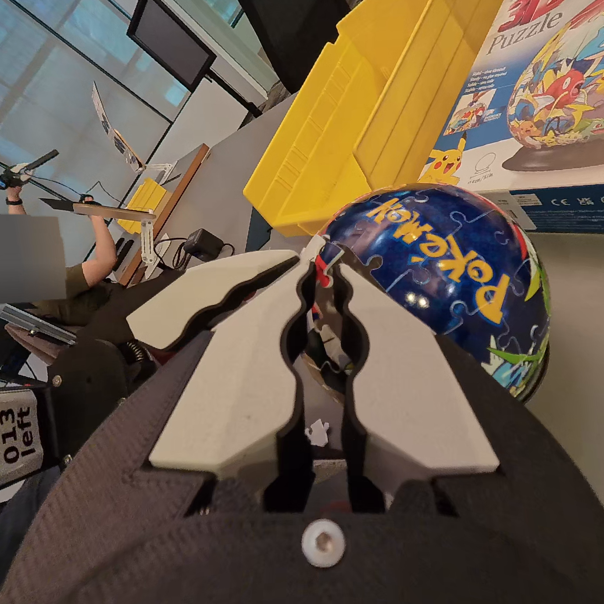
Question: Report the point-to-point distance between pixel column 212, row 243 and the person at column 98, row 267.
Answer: 4.1 feet.

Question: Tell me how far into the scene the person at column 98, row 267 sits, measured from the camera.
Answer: 5.8 feet.

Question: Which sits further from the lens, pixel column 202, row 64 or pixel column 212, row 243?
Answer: Pixel column 202, row 64.

